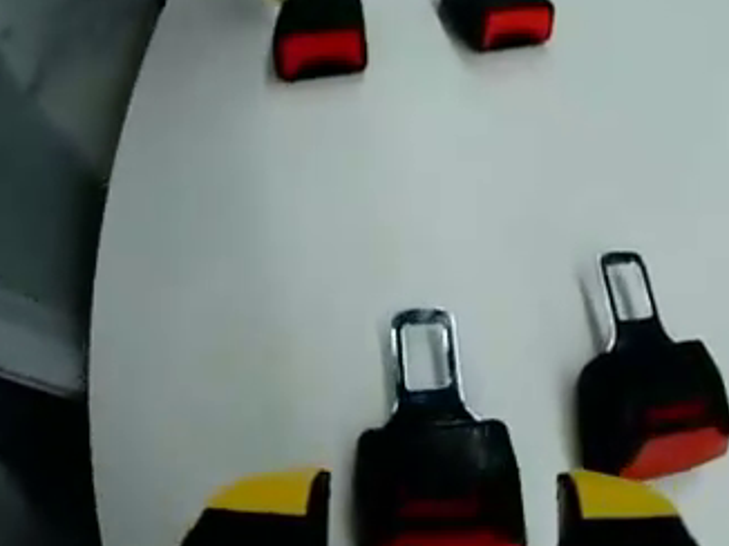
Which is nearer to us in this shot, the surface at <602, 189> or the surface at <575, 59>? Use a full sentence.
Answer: Looking at the surface at <602, 189> and the surface at <575, 59>, the camera sits closer to the surface at <602, 189>.
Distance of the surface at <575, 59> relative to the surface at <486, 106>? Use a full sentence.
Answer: As the crow flies, the surface at <486, 106> to the surface at <575, 59> is 0.077 metres.
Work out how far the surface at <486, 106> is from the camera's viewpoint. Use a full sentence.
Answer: The distance from the camera to the surface at <486, 106> comes out to 0.222 metres.
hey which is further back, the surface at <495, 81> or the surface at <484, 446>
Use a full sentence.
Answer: Between the surface at <495, 81> and the surface at <484, 446>, the one lying at greater depth is the surface at <495, 81>.
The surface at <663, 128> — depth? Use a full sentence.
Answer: The distance from the camera to the surface at <663, 128> comes out to 0.209 metres.
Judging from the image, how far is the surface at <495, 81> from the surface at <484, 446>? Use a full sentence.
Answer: The surface at <495, 81> and the surface at <484, 446> are 0.188 metres apart.
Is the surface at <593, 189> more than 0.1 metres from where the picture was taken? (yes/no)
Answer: Yes
